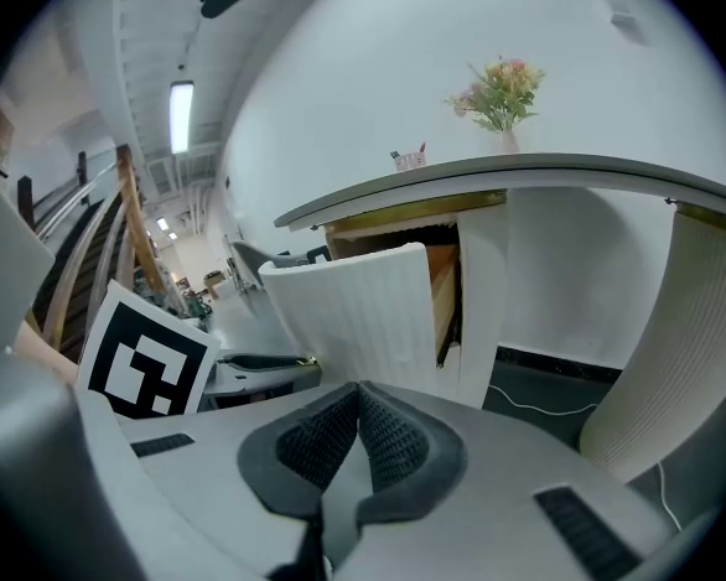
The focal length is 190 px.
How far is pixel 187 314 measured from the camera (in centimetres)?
240.1

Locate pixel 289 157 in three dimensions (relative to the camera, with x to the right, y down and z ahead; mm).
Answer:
(-563, -1026, 1217)

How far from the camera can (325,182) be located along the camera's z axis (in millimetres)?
1087

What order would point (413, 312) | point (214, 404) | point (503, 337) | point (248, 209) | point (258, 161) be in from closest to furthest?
point (214, 404), point (413, 312), point (503, 337), point (258, 161), point (248, 209)

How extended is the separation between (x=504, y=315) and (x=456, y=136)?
72.2 cm

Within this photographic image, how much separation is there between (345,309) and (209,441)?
0.12 meters

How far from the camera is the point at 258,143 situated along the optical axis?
1.43 metres

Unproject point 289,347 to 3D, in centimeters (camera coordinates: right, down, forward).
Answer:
(-57.5, 44.8, 138.1)

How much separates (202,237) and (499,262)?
6542 mm

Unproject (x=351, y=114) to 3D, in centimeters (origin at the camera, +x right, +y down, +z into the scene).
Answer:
(-5.5, -90.9, 76.0)

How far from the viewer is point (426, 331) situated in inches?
5.94

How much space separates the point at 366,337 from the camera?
6.27 inches

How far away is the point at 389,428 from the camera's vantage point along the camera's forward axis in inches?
2.87

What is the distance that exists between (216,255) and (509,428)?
6344mm

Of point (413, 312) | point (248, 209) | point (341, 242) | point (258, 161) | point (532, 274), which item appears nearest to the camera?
point (413, 312)

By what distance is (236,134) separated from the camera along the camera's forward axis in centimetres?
169.6

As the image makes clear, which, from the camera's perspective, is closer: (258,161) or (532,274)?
(532,274)

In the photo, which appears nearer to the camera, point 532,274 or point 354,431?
point 354,431

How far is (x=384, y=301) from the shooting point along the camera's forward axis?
141 millimetres

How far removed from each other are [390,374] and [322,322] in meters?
0.08

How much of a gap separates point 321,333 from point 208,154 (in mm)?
4129

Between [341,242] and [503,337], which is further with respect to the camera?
[503,337]

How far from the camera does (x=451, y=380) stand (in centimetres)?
36.9
